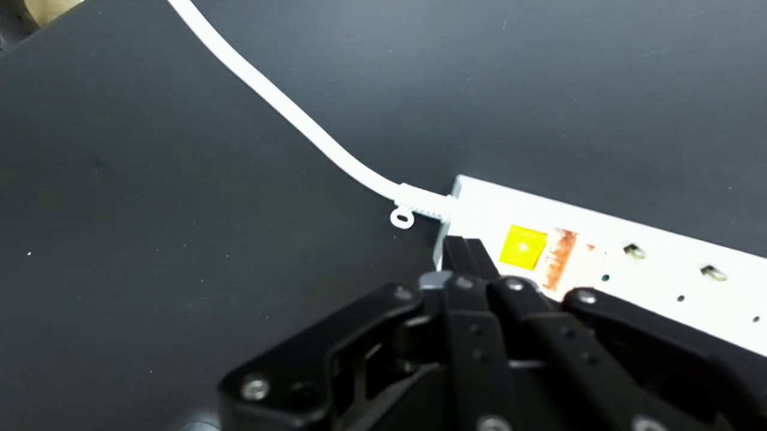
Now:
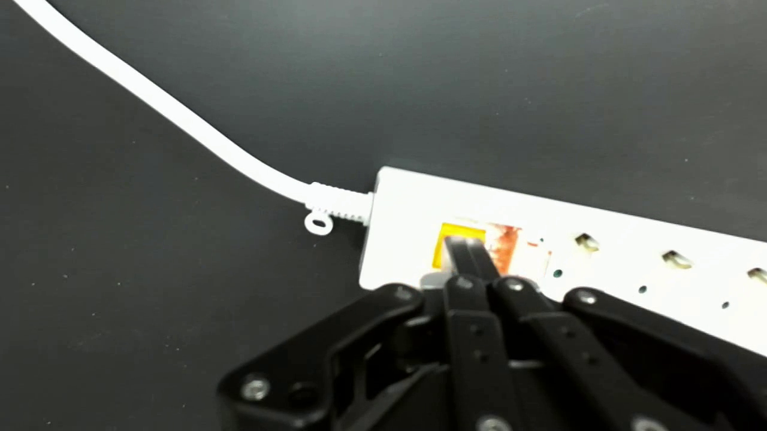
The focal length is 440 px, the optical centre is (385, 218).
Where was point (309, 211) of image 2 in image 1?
[396, 207]
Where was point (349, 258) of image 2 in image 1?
[424, 250]
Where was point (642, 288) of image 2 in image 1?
[680, 297]
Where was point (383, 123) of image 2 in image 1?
[466, 136]
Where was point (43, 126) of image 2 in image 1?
[183, 118]
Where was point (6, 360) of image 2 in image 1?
[121, 314]
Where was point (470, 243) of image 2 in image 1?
moved
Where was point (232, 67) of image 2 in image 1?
[345, 81]
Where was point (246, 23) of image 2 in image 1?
[361, 45]
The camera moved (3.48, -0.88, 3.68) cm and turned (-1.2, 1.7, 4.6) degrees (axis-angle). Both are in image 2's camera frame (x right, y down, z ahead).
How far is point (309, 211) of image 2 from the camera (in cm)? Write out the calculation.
In image 1: (396, 207)
Lens distortion: small
Corrected for the turn = (396, 207) rotated by (1.2, -1.7, -4.6) degrees = (382, 197)
Parallax in x = 382 - 309 = 73 px
Pixels from centre = 382 - 385 = -3 px
Depth = (focal length * move right - pixels from centre * move ahead) / parallax = (440 * 3.48 - (-3) * 3.68) / 73 = (1531.2 - (-11.04)) / 73 = 1542.24 / 73 = 21.1 cm
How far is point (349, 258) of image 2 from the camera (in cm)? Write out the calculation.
In image 1: (424, 250)
Lens distortion: small
Corrected for the turn = (424, 250) rotated by (1.2, -1.7, -4.6) degrees = (413, 238)
Parallax in x = 413 - 349 = 64 px
Pixels from centre = 413 - 385 = 28 px
Depth = (focal length * move right - pixels from centre * move ahead) / parallax = (440 * 3.48 - 28 * 3.68) / 64 = (1531.2 - 103.04) / 64 = 1428.16 / 64 = 22.3 cm
